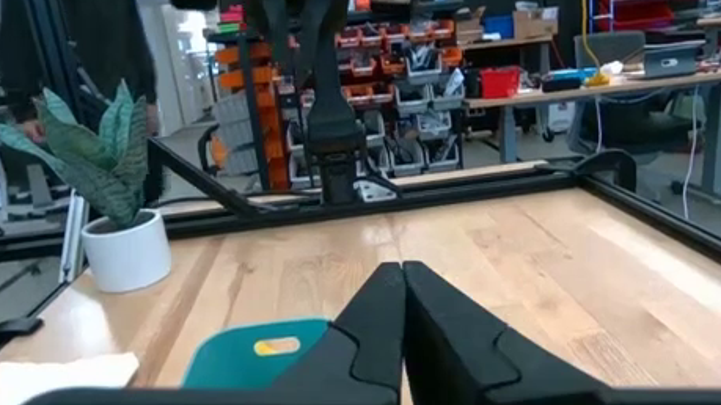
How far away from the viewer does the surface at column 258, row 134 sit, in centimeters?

about 265 centimeters

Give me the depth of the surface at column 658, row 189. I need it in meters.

about 2.84 meters

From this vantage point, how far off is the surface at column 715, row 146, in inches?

about 102 inches

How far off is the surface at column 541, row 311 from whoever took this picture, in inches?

about 18 inches

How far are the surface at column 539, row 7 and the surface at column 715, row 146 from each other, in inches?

about 67 inches

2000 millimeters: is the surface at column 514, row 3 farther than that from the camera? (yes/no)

yes

